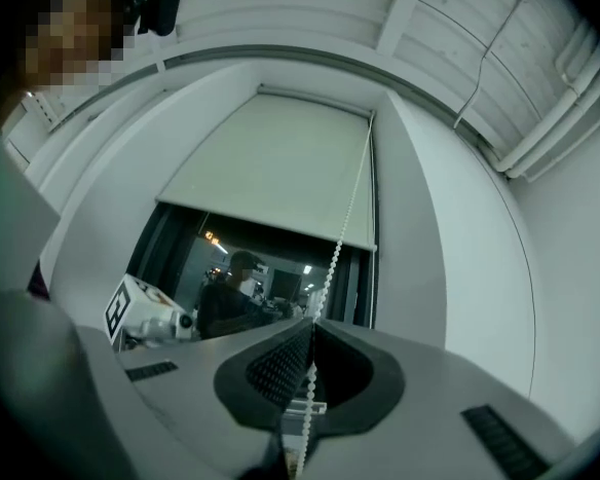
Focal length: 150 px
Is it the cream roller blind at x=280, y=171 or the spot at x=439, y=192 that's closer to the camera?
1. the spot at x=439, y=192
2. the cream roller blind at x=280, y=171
1
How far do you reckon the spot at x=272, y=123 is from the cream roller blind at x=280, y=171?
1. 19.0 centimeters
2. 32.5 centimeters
2
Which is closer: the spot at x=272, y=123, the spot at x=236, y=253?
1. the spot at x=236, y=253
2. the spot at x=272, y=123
1
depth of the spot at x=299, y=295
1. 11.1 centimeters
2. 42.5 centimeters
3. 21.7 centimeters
2
